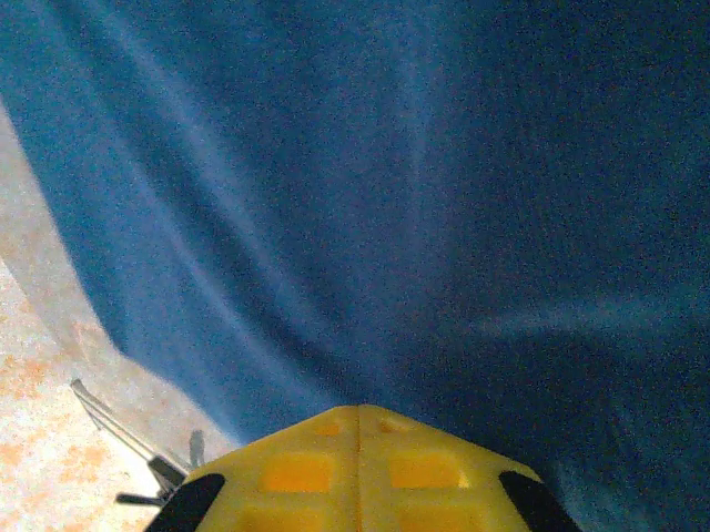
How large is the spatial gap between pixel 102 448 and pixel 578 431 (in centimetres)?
65.1

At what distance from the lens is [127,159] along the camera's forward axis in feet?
0.405

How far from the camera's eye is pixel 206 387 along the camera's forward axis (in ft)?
0.513

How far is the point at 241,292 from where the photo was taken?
115 millimetres

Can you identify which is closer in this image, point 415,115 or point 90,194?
point 415,115

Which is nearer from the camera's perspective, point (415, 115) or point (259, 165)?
point (415, 115)

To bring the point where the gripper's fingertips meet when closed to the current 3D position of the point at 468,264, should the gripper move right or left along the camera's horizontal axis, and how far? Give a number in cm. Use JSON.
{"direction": "right", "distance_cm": 1.8}

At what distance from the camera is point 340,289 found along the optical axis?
95 mm

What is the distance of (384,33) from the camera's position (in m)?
0.063

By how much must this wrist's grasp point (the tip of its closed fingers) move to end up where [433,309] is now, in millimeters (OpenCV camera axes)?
(14, -26, -11)

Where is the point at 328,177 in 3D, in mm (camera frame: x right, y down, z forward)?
(-6, -16, 82)

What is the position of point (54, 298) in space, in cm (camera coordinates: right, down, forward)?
(-23.9, 2.8, 33.7)

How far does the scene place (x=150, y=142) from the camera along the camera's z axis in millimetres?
112

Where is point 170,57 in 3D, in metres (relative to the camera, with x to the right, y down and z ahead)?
(-0.041, -0.044, 0.092)

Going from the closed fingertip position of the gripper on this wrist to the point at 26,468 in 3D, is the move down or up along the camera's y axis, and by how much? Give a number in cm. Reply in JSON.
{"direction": "down", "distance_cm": 20.5}

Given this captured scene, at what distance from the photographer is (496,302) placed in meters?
0.073

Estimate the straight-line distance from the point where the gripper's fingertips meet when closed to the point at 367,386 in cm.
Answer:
1.3

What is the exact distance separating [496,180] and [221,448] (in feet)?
0.779

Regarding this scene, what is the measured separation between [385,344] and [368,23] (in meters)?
0.062

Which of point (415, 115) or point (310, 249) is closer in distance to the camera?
point (415, 115)

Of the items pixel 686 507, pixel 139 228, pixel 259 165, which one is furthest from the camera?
pixel 139 228

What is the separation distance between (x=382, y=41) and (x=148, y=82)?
0.066 metres

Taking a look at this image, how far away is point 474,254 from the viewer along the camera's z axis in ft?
0.234

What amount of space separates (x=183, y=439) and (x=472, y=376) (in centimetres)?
26.8

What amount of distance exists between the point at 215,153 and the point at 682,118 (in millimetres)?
85

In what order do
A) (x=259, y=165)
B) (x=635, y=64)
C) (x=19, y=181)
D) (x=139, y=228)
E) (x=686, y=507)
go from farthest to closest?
1. (x=19, y=181)
2. (x=139, y=228)
3. (x=259, y=165)
4. (x=686, y=507)
5. (x=635, y=64)

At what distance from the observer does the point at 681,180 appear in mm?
50
